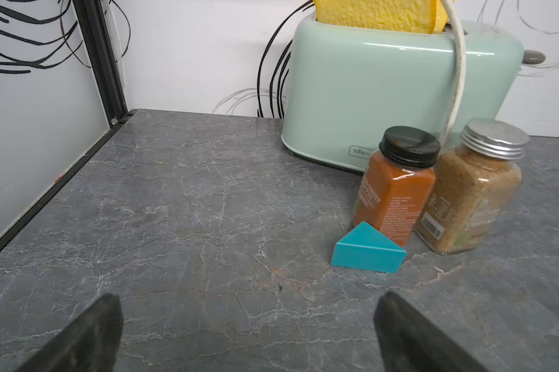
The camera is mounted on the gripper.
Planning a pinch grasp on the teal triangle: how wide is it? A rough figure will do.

About 36 mm.

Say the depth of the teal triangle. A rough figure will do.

About 234 mm.

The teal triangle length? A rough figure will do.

About 56 mm.

